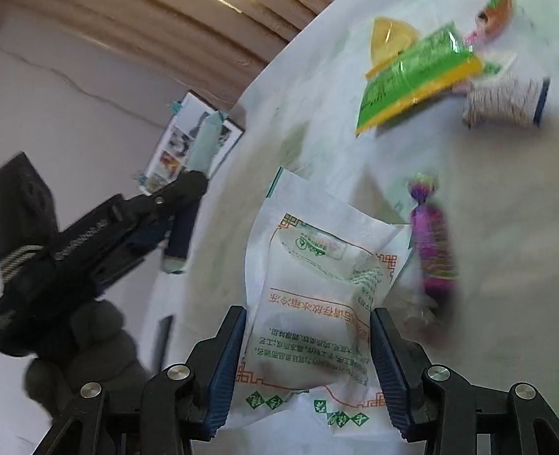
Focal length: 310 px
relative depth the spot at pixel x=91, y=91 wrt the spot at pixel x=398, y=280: 94 centimeters
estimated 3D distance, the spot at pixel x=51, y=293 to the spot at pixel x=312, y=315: 14 centimeters
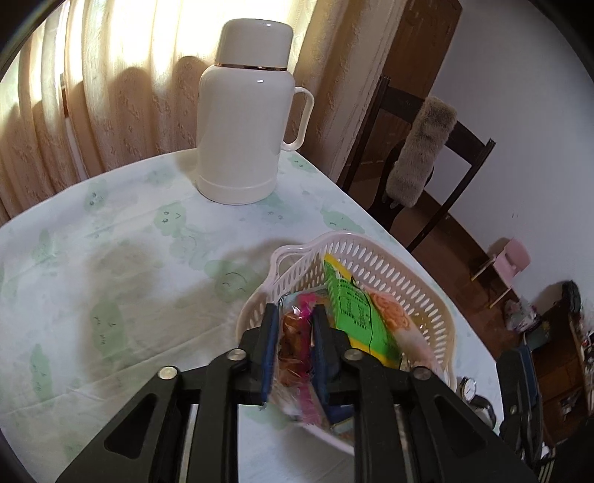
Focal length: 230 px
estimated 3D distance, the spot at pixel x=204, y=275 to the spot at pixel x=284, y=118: 21 centimeters
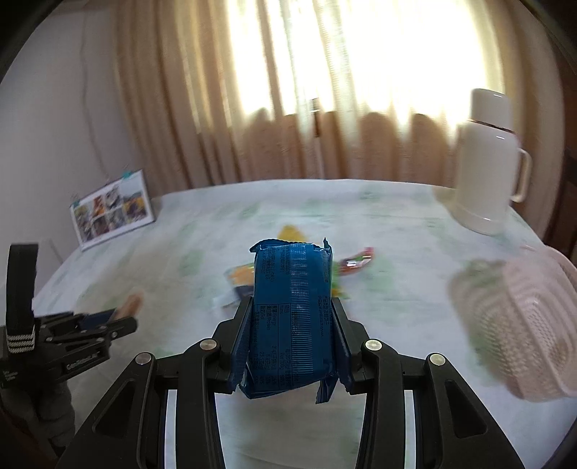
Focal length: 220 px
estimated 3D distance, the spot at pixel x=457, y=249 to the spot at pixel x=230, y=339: 32 centimeters
